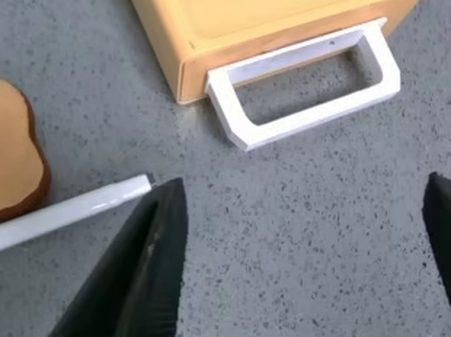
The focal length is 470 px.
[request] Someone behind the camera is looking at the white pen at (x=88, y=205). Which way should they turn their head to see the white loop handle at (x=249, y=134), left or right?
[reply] right
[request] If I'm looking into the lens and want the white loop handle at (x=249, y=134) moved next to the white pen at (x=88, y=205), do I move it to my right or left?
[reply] right
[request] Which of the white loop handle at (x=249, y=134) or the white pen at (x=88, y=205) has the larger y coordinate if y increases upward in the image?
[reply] the white loop handle
